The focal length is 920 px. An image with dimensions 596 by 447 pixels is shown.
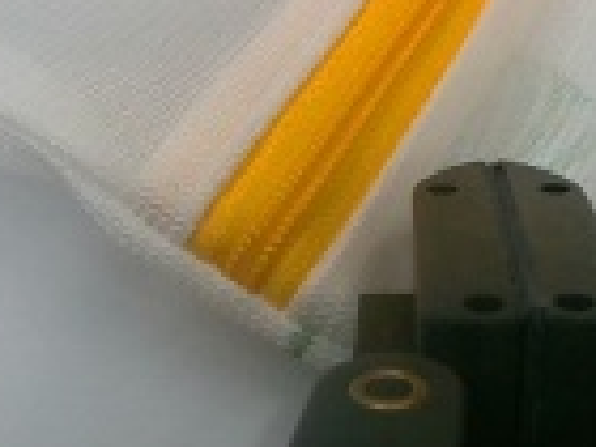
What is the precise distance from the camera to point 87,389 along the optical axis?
10.8 cm

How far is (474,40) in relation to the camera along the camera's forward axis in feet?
0.383

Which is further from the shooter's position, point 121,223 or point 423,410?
point 121,223

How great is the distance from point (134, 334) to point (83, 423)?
1.2 cm

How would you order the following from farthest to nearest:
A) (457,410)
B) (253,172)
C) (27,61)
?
(27,61) → (253,172) → (457,410)

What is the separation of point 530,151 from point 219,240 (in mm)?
37

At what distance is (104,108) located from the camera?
0.394 feet

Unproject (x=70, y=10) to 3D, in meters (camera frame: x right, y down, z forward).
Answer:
(-0.030, -0.029, 0.131)

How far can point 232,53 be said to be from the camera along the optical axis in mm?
124

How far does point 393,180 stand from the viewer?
103mm

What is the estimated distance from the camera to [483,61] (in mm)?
111

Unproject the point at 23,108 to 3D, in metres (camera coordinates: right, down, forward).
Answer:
(-0.031, -0.013, 0.111)

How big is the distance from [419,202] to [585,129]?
2.6 centimetres

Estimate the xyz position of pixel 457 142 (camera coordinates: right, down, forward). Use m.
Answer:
(0.019, -0.009, 0.106)

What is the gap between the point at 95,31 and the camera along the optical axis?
0.129 m

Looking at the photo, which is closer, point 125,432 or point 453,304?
point 453,304

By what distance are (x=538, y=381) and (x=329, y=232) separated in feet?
0.106

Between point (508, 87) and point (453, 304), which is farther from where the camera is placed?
point (508, 87)

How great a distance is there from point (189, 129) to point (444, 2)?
0.129 feet

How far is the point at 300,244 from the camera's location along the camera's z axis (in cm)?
10.0

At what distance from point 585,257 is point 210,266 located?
4.0cm

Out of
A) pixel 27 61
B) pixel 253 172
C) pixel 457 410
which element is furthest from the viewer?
pixel 27 61

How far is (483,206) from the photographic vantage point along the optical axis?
9.3 cm
